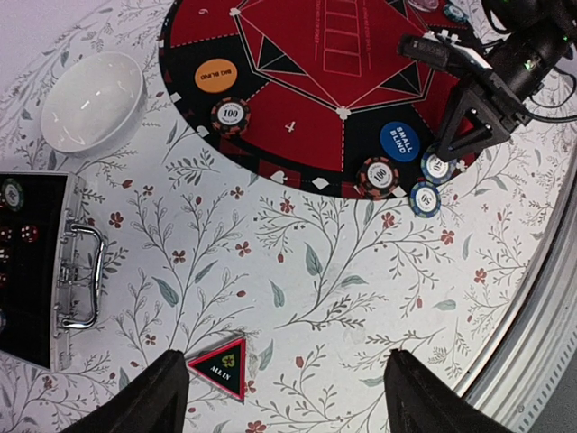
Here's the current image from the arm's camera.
Input: Determine the axial distance between the fingertips and the blue disc at x=399, y=139.
Output: about 25.7 cm
Input: Determine the axial distance between the fingertips and the white bowl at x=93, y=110.
Output: about 23.4 cm
Input: Determine the axial distance between the fingertips and the orange disc at x=217, y=74.
Output: about 29.3 cm
Input: Estimate the sideways and vertical offset of the orange disc at x=217, y=74 from the gripper's line of sight.
Output: left by 7.9 cm / up by 9.1 cm
